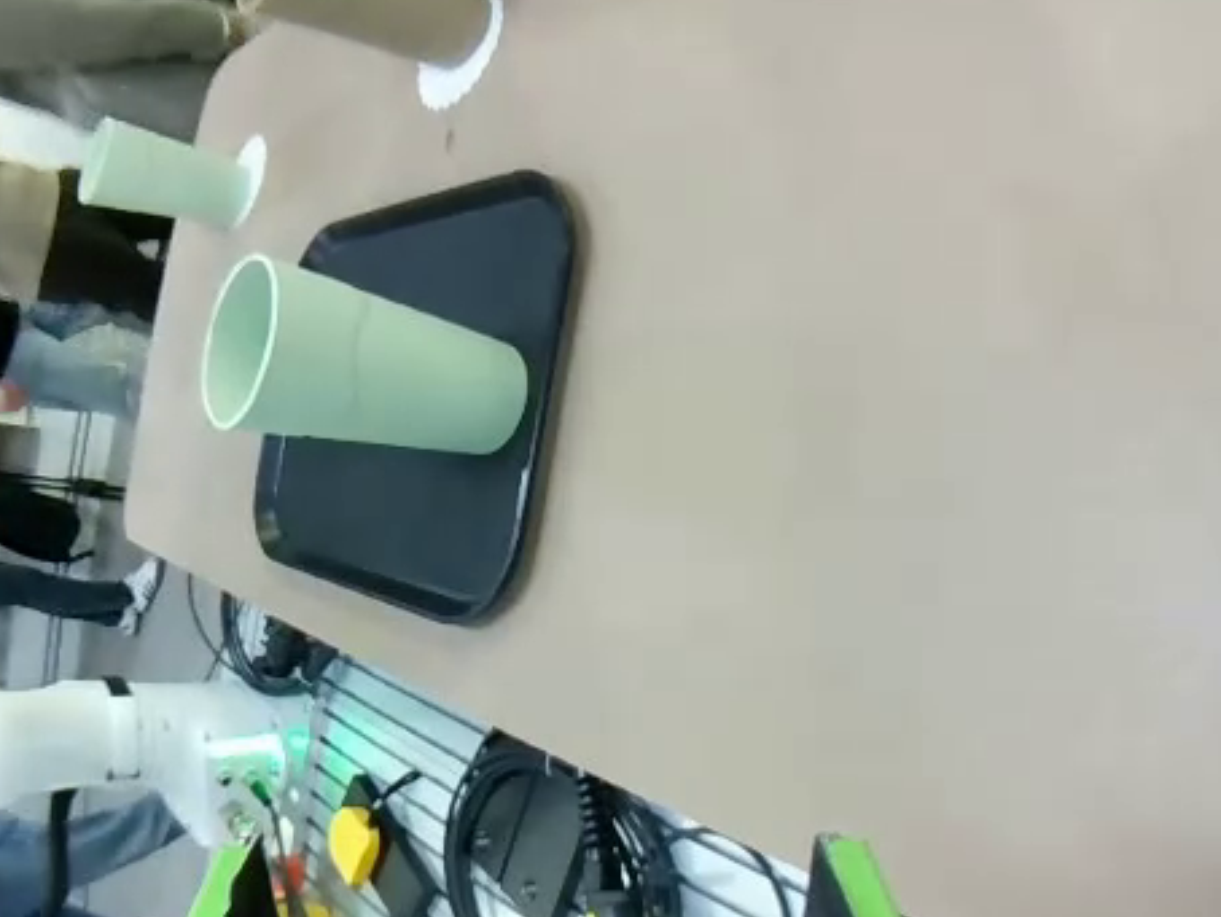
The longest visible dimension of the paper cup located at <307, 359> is 7 inches.
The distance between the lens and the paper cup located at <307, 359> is 17 inches.
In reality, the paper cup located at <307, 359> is 3 inches wide.
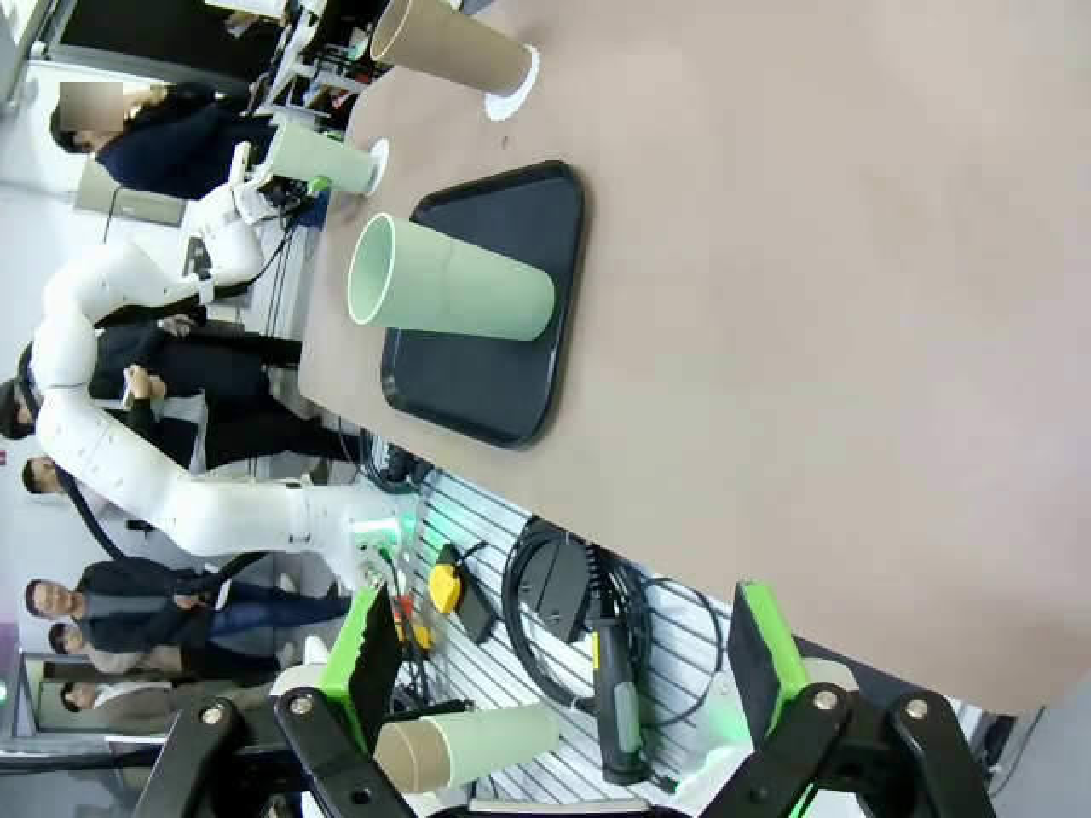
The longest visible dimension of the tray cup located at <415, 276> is 7 inches.
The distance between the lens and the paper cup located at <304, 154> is 32 inches.
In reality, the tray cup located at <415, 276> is 3 inches wide.
